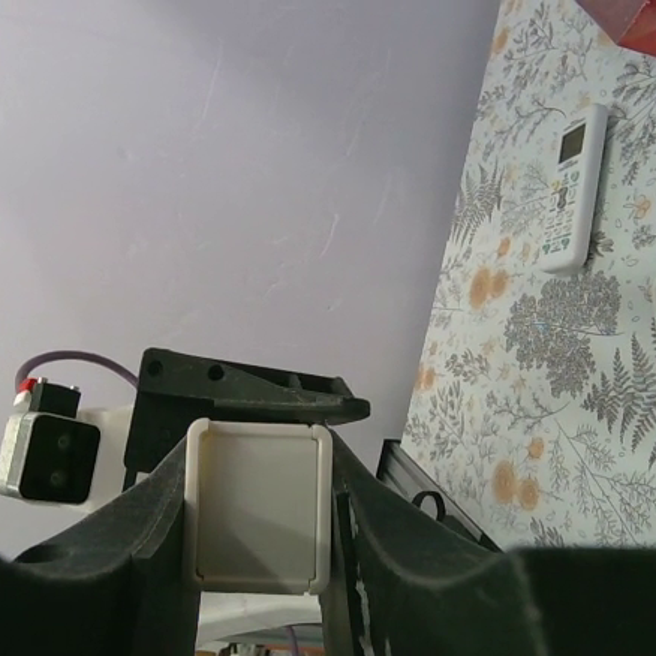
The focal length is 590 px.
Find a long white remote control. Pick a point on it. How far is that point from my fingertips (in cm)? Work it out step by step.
Where the fingertips would meet: at (263, 441), depth ~ 14.9 cm
Long white remote control: at (565, 243), depth ~ 46.5 cm
Forward = object depth - fingertip depth = 46.5 - 14.9 = 31.6 cm
Right of the fingertips ~ 23.8 cm
Down from the fingertips ~ -11.7 cm
Distance = sqrt(forward**2 + right**2 + down**2) = sqrt(31.6**2 + 23.8**2 + (-11.7)**2) = 41.3 cm
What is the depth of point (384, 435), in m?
0.84
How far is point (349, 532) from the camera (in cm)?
8.3
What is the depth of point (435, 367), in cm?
72.8
